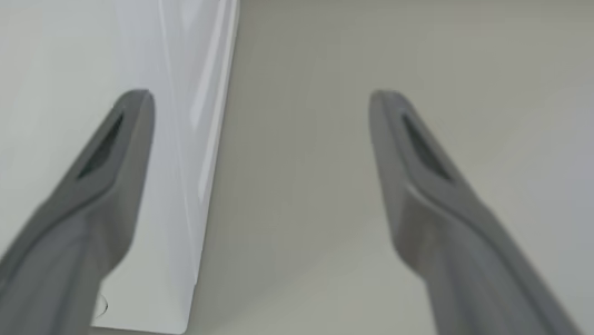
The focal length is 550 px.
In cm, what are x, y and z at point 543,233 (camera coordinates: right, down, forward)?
(25.2, 6.5, 59.9)

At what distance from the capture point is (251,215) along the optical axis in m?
0.596

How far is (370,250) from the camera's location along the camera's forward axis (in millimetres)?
576

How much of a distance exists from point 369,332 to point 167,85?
32.1 cm

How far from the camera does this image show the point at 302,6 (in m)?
0.824

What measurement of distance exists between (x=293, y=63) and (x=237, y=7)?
13.7 cm

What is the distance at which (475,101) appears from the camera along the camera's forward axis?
28.10 inches

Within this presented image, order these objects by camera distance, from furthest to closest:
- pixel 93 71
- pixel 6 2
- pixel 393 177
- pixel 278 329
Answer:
pixel 278 329, pixel 93 71, pixel 6 2, pixel 393 177

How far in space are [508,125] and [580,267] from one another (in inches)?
7.36

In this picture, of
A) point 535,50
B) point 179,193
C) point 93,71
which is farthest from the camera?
point 535,50

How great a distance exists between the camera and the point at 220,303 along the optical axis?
0.535 meters

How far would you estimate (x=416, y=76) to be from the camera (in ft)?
2.421

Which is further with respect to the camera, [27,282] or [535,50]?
[535,50]

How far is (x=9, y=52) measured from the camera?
0.226 metres

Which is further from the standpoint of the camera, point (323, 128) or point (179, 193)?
point (323, 128)

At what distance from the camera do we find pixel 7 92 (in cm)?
24.8

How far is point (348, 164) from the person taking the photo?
0.643m

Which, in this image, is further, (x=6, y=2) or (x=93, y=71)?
(x=93, y=71)

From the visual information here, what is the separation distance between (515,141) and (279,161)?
282 millimetres

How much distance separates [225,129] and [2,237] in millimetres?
338

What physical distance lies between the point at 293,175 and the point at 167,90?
328 mm

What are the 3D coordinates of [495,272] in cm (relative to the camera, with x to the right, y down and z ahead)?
(2.6, 1.3, 7.7)

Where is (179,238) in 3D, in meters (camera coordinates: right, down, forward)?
(-0.086, 0.051, 0.406)
